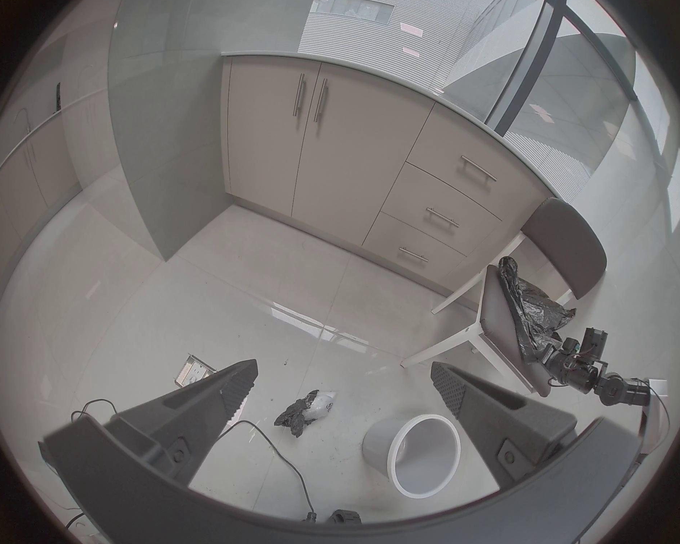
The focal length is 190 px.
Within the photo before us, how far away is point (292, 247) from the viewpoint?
0.929m

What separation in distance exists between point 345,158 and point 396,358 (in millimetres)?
818

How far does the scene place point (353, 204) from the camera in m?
0.747

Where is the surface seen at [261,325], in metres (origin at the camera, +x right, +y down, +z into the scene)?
(-0.295, 0.202, 0.658)

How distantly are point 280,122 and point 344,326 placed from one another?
2.769 ft

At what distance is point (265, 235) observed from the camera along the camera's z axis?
93.0 cm

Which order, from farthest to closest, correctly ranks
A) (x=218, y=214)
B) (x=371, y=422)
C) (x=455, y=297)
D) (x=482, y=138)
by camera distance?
(x=218, y=214)
(x=455, y=297)
(x=371, y=422)
(x=482, y=138)

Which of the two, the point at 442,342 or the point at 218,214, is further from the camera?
the point at 218,214

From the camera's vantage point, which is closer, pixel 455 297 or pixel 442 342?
pixel 442 342

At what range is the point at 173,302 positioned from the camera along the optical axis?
58.3cm

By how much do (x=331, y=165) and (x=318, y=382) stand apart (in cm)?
79.3

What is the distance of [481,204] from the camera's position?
565 mm

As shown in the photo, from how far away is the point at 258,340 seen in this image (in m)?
0.621

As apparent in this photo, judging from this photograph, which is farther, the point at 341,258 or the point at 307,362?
the point at 341,258

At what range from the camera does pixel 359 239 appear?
0.871 m

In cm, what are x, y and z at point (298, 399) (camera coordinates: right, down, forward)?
(-12.6, 39.2, 49.7)

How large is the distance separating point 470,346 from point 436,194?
2.731ft

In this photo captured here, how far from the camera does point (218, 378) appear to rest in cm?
6.5

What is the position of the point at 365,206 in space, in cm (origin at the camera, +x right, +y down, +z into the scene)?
(10.6, -26.9, 73.6)

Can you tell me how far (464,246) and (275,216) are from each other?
0.969 meters

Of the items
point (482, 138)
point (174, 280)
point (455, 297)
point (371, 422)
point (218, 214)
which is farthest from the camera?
point (218, 214)

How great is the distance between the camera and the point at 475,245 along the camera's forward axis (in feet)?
2.268

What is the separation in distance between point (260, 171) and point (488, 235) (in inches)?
40.27
